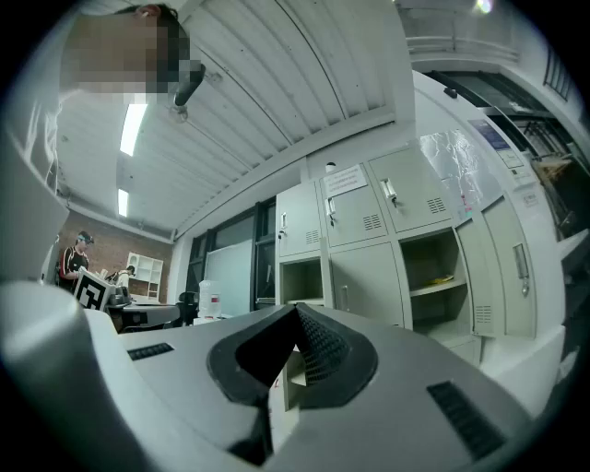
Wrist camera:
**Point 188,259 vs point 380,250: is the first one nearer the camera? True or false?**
false

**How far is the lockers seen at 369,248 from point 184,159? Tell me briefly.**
Point 184,159 lies at a distance from the lockers seen at 369,248 of about 7.9 feet.

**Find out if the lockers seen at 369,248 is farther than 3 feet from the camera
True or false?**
false

